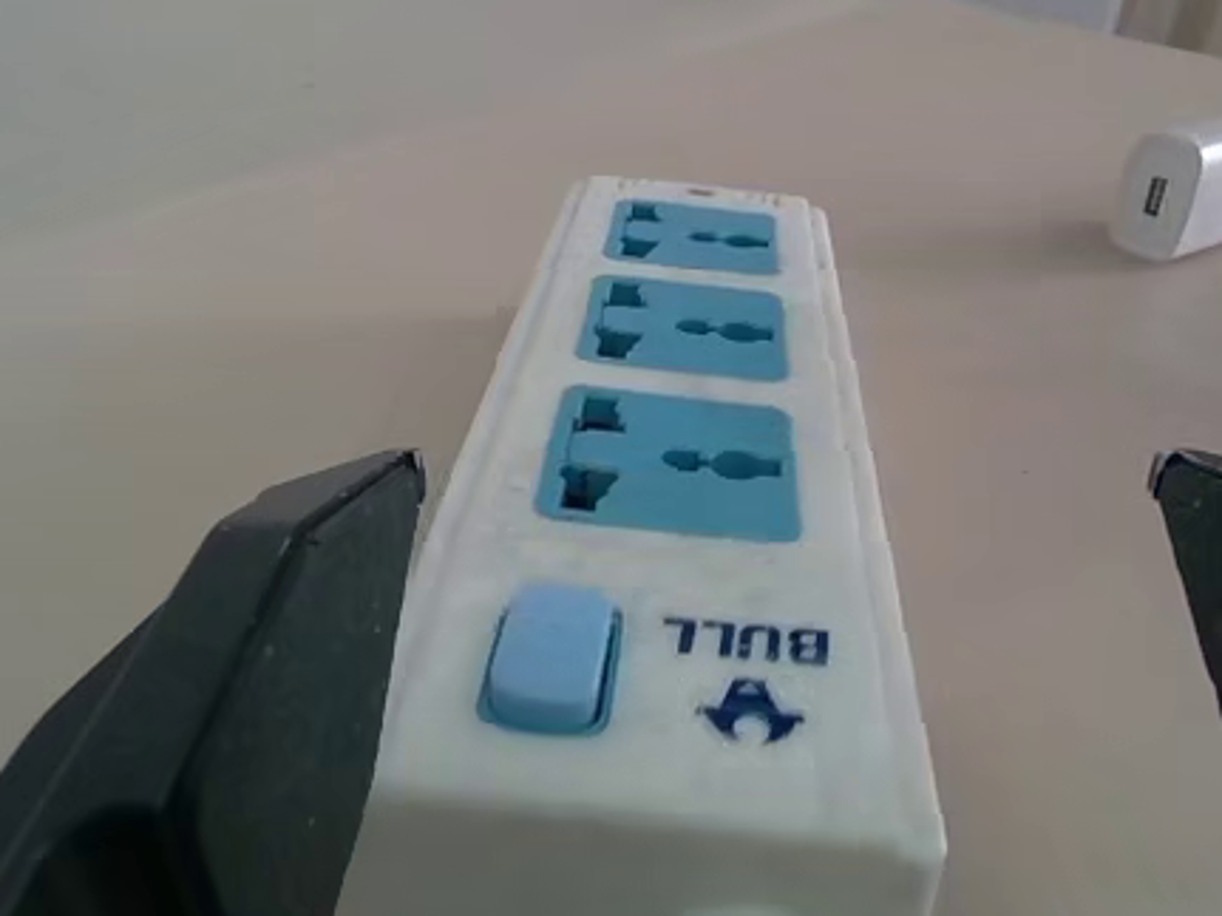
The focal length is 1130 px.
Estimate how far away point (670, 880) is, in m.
0.094
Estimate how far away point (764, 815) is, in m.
0.093
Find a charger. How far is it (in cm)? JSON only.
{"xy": [1195, 188], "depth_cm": 29.9}
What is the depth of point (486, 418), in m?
0.143
